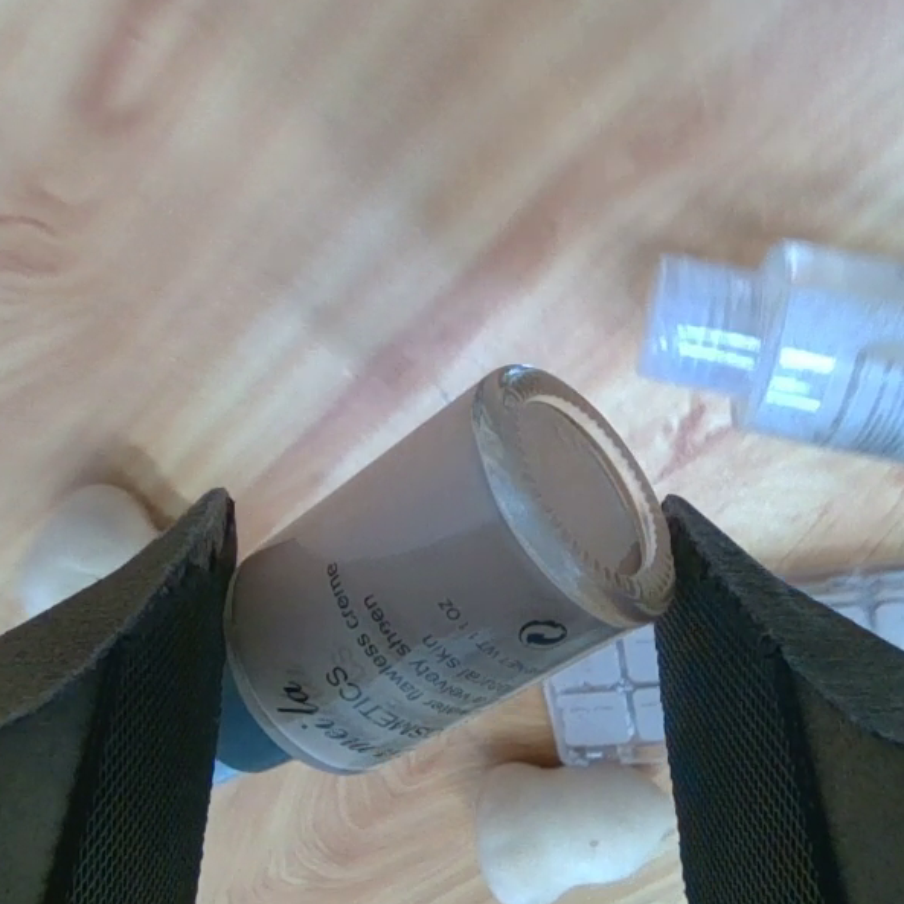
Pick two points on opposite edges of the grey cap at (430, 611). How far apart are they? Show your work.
Real size ~ 3.2 cm
Edges: (357, 473), (482, 709)
Apparent size = sqrt((482 - 357)**2 + (709 - 473)**2) = 267 px
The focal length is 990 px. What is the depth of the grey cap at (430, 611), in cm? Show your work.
Depth = focal length * real size / apparent size = 990 * 3.2 / 267 = 11.9 cm
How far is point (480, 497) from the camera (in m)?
0.106
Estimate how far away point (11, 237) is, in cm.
24.9
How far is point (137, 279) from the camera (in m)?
0.249
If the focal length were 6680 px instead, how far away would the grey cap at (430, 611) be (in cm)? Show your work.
Depth = focal length * real size / apparent size = 6680 * 3.2 / 267 = 80.1 cm
